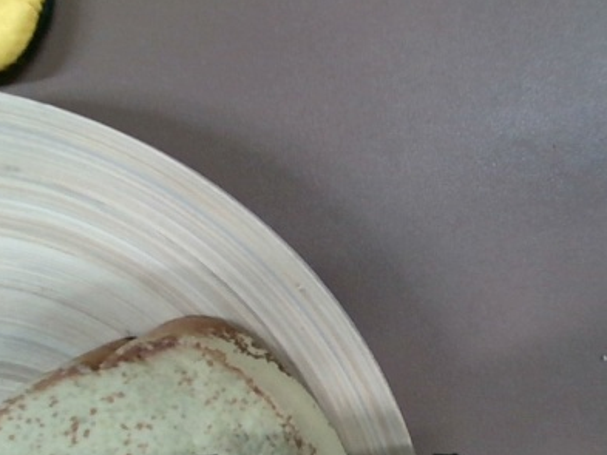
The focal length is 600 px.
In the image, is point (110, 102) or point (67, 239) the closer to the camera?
point (67, 239)

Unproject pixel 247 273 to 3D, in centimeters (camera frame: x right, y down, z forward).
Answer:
(-1.5, 1.3, 17.0)

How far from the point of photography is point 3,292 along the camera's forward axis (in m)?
0.186

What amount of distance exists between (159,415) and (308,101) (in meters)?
0.110

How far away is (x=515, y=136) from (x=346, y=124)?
5.8 cm

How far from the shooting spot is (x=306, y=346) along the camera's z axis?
0.557 ft

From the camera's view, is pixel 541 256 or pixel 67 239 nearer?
pixel 67 239

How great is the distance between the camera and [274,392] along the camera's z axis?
164 mm

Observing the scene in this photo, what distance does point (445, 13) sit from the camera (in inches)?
7.95

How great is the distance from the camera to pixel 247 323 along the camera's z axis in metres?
0.175

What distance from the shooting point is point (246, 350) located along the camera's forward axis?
168 mm

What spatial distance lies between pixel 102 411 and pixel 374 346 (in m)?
0.088

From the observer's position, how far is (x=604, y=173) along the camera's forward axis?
19.8cm

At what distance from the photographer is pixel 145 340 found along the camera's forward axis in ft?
0.555

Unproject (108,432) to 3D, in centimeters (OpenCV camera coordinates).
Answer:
(-5.4, 5.7, 16.8)

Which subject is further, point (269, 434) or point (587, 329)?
point (587, 329)

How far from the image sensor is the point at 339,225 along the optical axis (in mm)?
205

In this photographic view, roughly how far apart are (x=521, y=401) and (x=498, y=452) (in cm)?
2.0

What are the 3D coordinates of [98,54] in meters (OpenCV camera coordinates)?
(-0.068, -0.057, 0.209)

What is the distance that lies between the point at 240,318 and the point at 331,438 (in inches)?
1.71
